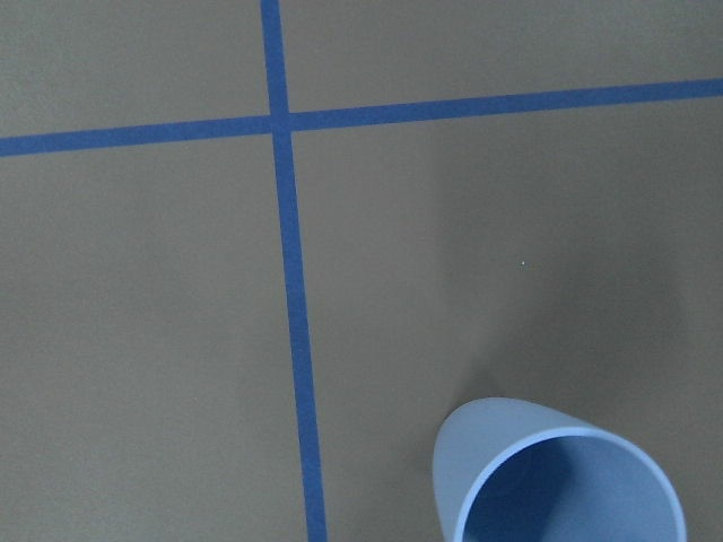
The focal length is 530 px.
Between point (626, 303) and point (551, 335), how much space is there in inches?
1.77

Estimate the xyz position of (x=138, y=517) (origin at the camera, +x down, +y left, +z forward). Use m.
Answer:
(0.126, 0.115, 0.271)

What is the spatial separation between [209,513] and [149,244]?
14.3 cm

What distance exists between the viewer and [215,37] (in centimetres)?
27.8

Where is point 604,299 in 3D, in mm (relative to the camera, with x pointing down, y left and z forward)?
(14, -131, 284)

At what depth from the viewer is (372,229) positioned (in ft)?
0.92

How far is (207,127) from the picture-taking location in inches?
10.89

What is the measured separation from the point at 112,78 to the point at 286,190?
0.11 m

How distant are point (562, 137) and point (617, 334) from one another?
0.365ft

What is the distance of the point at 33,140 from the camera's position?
27.2cm

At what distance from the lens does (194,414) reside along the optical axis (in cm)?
27.3

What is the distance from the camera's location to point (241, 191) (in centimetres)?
27.7

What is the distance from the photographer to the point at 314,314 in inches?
10.91

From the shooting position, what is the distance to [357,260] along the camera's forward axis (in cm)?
27.9

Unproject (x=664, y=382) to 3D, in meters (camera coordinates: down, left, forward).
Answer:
(0.059, -0.164, 0.284)

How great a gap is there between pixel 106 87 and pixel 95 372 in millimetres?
149

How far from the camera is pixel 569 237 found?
284 millimetres

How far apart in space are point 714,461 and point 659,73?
214 millimetres
